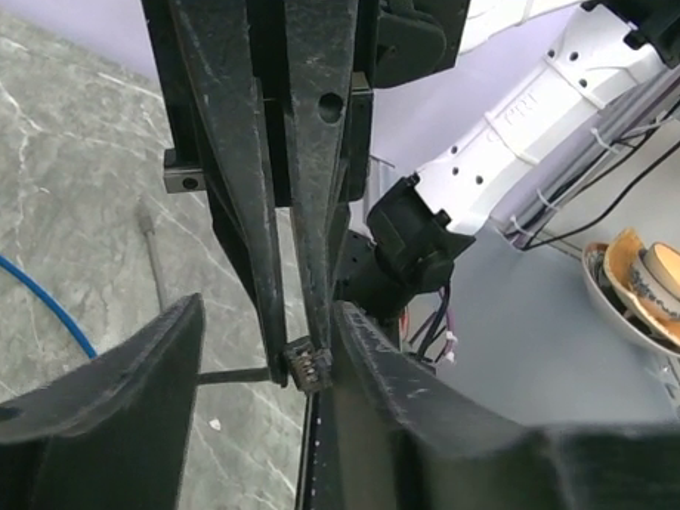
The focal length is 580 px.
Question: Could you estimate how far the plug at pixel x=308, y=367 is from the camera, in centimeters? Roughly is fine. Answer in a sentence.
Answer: The plug at pixel x=308, y=367 appears at a camera distance of 17 centimeters.

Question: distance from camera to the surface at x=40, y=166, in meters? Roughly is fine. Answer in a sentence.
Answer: The surface at x=40, y=166 has a depth from the camera of 0.52 meters.

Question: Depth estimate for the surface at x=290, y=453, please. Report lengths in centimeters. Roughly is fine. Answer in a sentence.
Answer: Along the camera's viewing axis, the surface at x=290, y=453 is 45 centimeters out.

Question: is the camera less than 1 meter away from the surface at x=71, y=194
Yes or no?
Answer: yes

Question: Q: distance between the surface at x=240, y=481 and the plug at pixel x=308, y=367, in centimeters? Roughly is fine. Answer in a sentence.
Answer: A string stretched from the surface at x=240, y=481 to the plug at pixel x=308, y=367 would measure 29 centimeters.

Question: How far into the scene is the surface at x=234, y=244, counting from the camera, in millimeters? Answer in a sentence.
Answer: The distance from the camera to the surface at x=234, y=244 is 200 millimeters.

